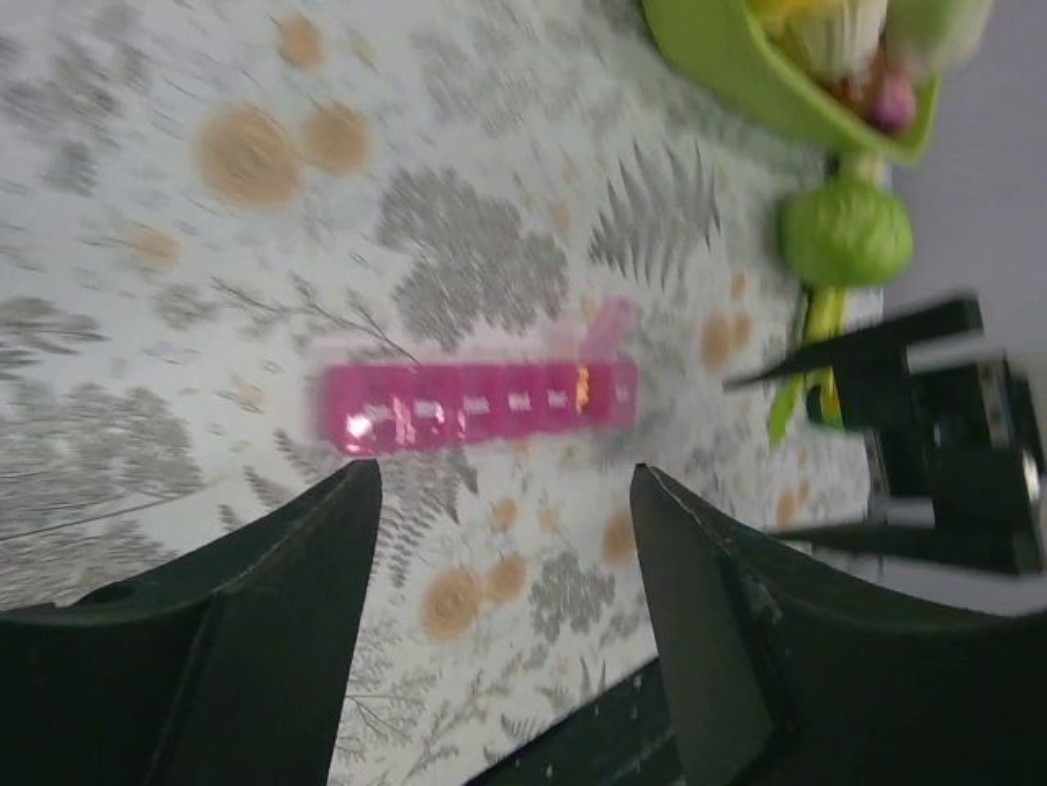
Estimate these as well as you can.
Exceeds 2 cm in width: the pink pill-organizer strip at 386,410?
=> yes
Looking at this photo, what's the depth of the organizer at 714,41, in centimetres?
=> The depth of the organizer at 714,41 is 36.7 cm.
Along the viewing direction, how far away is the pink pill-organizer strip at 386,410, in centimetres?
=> From the viewpoint of this photo, the pink pill-organizer strip at 386,410 is 27.9 cm away.
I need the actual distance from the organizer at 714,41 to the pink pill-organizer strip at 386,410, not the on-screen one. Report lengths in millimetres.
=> distance from the organizer at 714,41 to the pink pill-organizer strip at 386,410 is roughly 285 mm
